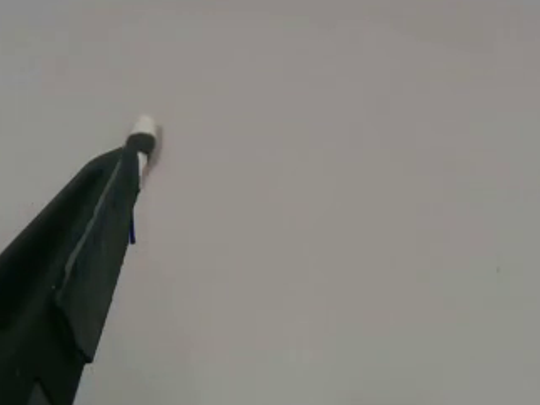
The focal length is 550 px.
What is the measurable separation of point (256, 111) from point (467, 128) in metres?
0.174

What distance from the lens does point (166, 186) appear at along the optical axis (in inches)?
15.92

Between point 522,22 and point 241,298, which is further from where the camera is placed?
point 522,22

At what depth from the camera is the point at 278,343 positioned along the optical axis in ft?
1.041

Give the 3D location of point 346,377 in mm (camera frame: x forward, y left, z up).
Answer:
(300, -43, -96)

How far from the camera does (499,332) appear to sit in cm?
31.1

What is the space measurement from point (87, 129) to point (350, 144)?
213 mm

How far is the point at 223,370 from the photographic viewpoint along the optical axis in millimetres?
309

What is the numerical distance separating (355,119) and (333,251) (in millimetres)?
136

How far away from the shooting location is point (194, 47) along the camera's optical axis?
0.528 metres

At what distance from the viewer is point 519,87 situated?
466mm

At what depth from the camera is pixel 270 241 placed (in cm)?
36.6

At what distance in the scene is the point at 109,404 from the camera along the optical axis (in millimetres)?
301

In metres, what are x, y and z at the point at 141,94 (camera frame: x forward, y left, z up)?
(0.481, 0.111, 0.095)

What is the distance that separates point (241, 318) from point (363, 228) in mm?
103

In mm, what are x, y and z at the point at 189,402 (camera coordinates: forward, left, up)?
(298, 42, -106)

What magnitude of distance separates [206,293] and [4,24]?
41.0 centimetres

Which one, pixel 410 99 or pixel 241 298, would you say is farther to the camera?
pixel 410 99

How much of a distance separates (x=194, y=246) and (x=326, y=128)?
151 millimetres

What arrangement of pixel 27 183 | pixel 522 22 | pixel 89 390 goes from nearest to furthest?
pixel 89 390 → pixel 27 183 → pixel 522 22

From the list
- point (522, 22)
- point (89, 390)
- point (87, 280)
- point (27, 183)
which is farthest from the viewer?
point (522, 22)

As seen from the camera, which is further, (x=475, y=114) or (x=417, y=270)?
(x=475, y=114)

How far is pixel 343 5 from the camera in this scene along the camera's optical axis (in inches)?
22.63
